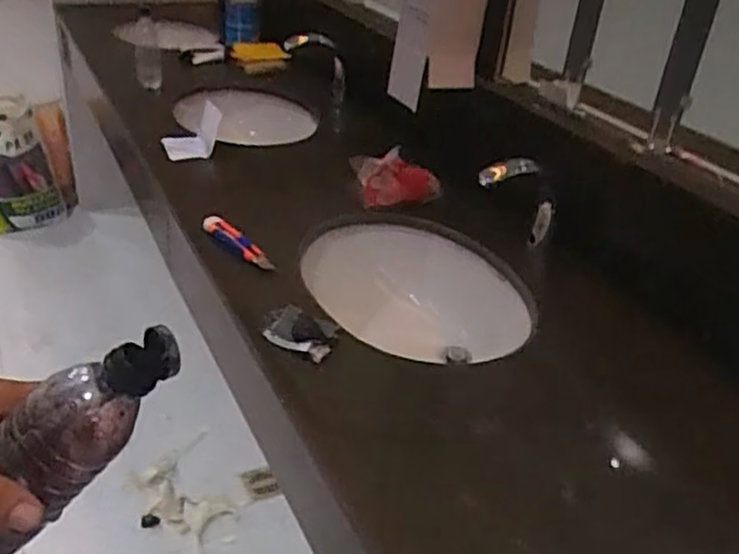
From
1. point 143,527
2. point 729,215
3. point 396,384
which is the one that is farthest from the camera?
point 143,527

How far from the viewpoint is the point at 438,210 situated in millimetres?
1295

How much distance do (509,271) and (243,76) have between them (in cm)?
108.6

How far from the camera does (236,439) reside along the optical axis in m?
1.975

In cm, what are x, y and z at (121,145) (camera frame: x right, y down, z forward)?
(-57.5, -30.5, 164.8)

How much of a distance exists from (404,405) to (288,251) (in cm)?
52.6

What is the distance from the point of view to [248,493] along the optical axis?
1.837 m

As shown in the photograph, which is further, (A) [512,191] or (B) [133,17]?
(B) [133,17]

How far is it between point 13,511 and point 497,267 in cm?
96.4

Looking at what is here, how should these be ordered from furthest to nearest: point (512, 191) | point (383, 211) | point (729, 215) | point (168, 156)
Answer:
point (168, 156) → point (383, 211) → point (512, 191) → point (729, 215)

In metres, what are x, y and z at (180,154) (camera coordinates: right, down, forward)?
(-0.396, -0.257, 1.490)

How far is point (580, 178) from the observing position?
1.147m

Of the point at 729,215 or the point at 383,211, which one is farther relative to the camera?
the point at 383,211

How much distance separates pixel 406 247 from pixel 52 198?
1886mm

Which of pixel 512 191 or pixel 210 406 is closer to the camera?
pixel 512 191

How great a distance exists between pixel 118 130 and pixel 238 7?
0.710 meters

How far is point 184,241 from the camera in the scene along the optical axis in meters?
1.190

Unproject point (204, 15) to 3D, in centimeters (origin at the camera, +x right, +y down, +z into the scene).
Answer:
(-53.8, -85.5, 231.9)

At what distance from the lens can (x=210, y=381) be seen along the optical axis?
2.025 m

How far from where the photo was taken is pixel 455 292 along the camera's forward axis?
4.265ft

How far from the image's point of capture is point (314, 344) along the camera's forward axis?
3.036 ft

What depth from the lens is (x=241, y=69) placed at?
197.7 centimetres

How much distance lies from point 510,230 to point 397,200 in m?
0.216
